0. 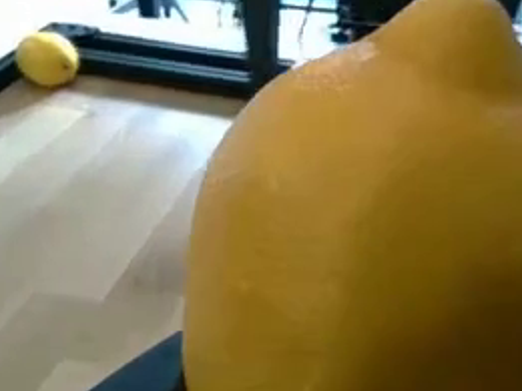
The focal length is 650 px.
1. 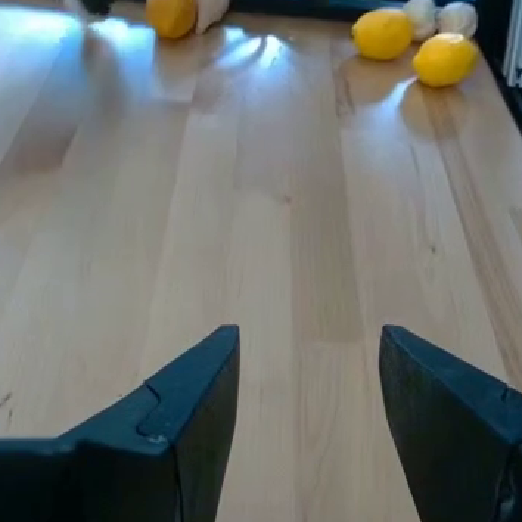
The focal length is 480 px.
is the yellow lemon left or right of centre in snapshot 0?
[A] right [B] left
[B]

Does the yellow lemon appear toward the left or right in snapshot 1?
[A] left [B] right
[B]

